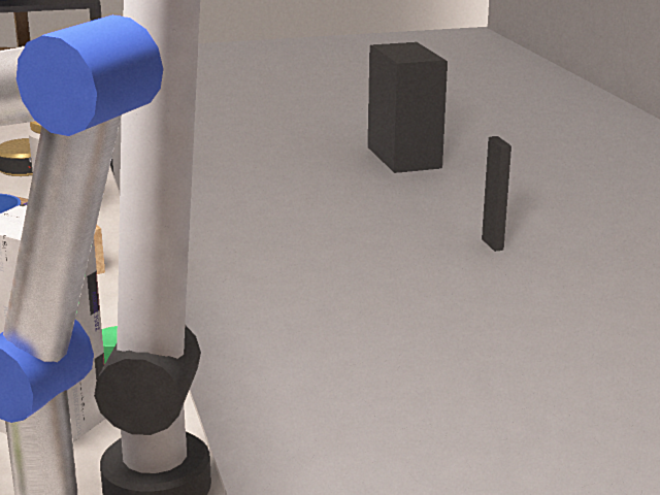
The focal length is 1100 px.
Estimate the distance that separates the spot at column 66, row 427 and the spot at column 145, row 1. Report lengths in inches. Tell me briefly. approx 12.2 inches
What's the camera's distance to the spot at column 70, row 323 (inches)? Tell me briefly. Looks like 29.9 inches.
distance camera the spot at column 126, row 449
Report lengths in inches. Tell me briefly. Depth: 35.5 inches.
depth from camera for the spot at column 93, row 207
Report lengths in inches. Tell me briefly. Depth: 27.7 inches.
